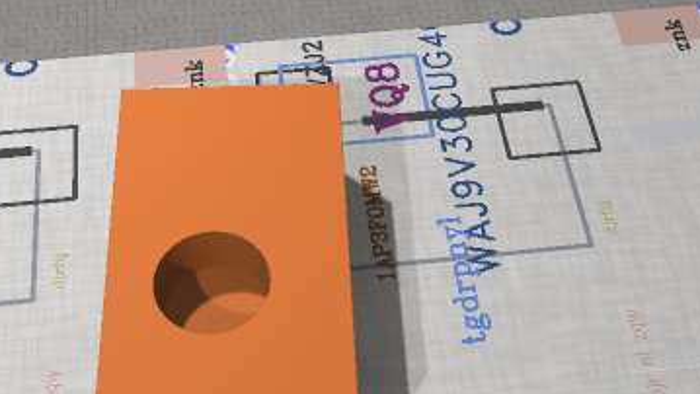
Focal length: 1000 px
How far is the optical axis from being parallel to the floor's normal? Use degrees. 34°
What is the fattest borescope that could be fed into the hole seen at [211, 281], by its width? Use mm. 55 mm
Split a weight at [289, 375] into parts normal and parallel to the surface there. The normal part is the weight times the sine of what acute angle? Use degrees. 90°
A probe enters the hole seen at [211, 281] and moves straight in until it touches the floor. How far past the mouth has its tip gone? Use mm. 33 mm
